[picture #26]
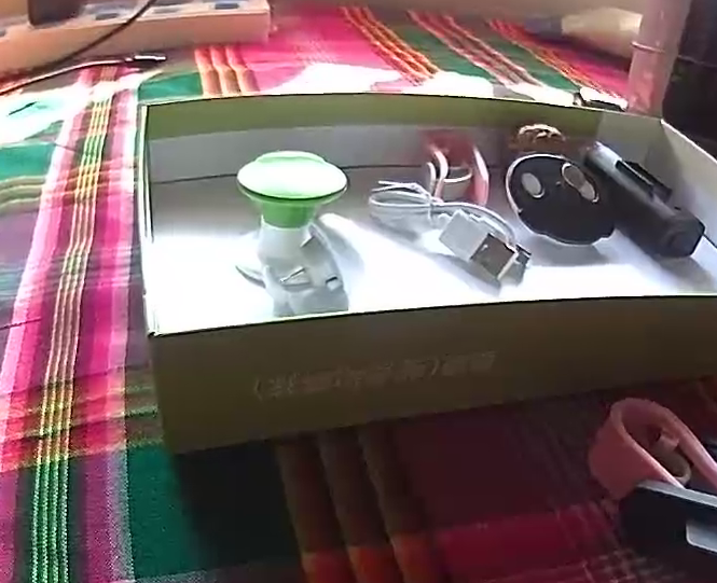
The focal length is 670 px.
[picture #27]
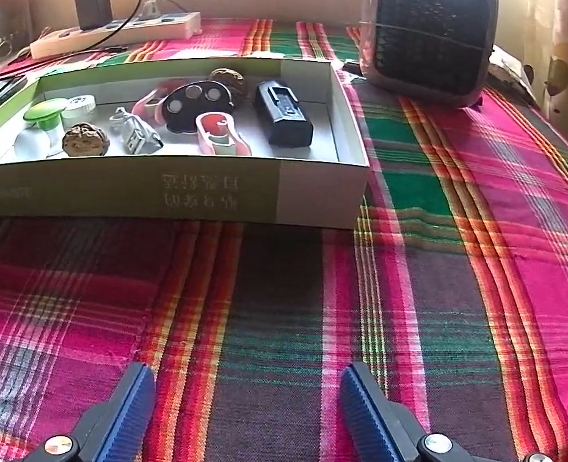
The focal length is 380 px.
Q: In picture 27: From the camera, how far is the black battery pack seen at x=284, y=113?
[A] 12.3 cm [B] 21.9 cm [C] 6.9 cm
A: B
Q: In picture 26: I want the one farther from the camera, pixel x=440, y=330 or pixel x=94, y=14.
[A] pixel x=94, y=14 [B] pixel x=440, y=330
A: A
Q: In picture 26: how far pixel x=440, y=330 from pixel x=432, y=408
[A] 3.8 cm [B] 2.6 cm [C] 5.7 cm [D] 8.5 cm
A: B
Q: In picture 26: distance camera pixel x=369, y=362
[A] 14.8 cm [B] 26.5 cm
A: A
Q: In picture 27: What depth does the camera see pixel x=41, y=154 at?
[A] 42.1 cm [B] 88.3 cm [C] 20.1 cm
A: C
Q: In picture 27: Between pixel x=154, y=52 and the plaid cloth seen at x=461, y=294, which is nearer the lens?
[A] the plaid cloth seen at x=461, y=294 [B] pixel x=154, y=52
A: A
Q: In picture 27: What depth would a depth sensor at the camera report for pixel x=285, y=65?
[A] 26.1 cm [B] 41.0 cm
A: A
